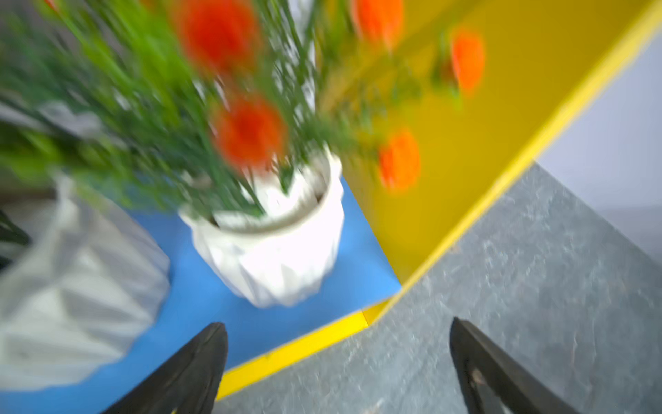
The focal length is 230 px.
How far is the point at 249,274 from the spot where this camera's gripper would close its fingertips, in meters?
0.05

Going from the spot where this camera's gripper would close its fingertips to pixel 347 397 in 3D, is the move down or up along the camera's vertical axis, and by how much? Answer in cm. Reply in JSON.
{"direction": "down", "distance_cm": 14.5}

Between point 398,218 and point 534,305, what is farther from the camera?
point 534,305

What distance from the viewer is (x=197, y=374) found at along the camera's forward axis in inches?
3.31

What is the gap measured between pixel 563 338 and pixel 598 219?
259 mm

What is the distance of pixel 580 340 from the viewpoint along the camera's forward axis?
29.9cm

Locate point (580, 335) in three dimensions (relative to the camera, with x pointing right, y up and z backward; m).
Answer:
(0.324, -0.162, -0.302)

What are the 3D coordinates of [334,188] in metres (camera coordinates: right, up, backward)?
(0.001, 0.008, -0.124)

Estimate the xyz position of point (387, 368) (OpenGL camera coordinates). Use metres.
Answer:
(0.063, -0.177, -0.267)

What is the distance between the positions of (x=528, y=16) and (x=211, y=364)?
0.504ft

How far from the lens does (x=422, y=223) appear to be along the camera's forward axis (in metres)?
0.14

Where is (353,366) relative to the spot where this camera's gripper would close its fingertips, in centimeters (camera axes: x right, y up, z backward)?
(2.4, -12.4, -17.0)

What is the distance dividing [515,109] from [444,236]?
2.51 inches

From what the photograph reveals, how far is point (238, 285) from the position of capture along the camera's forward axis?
0.13 metres

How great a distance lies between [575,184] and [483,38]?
60.4 centimetres

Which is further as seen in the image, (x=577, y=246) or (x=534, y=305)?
(x=577, y=246)

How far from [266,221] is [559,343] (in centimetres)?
40.3

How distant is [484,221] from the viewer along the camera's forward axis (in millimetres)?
396

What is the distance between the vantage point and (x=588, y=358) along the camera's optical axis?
11.32 inches

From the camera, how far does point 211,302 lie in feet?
0.53

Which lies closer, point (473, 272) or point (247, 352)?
point (247, 352)

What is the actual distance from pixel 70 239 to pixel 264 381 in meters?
0.23

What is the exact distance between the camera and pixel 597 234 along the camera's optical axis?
0.40 m

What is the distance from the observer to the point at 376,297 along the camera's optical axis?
6.68 inches

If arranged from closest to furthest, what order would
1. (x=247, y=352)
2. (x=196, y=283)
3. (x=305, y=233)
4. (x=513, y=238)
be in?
(x=305, y=233) < (x=247, y=352) < (x=196, y=283) < (x=513, y=238)

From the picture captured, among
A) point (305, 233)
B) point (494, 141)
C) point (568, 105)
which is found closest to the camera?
point (568, 105)

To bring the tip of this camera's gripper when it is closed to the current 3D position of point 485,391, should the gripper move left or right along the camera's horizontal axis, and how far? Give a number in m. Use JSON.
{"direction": "right", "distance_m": 0.045}
